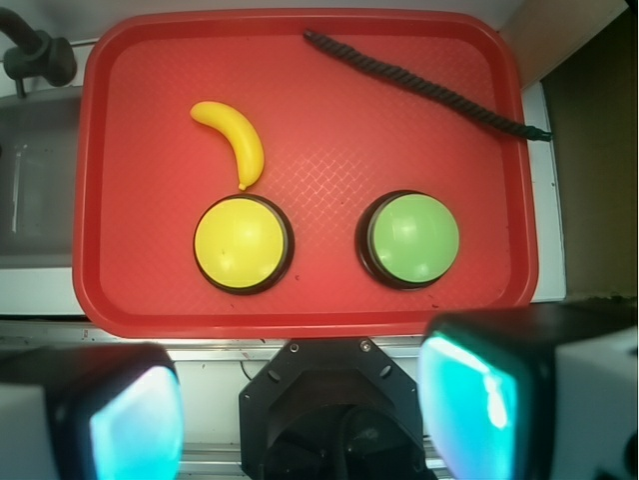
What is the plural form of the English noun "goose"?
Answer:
The plural form of "goose" is "geese".
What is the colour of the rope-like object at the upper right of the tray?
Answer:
Dark grey or black
Check whether the distance from the camera to the grey faucet @ <35, 55> is below 100 mm. Yes or no?
Answer:
no
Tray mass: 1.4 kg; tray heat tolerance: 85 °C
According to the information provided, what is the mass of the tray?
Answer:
The mass of the tray is 1.4 kg.
Estimate how far from the lens pixel <620, 210> is. Use a full sentence.
Answer:
From the viewpoint of this photo, pixel <620, 210> is 257 mm away.
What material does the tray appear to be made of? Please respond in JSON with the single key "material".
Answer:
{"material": "plastic"}
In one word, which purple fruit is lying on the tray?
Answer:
Banana
What's the spatial distance between pixel <468, 18> and the yellow button @ <241, 243>? Use a full sentence.
Answer:
distance from pixel <468, 18> to the yellow button @ <241, 243> is roughly 321 mm
Give the 3D distance separating the green button @ <411, 239> and the red tray @ <141, 260>. Use a full sentence.
Answer:
A string stretched from the green button @ <411, 239> to the red tray @ <141, 260> would measure 251 mm.
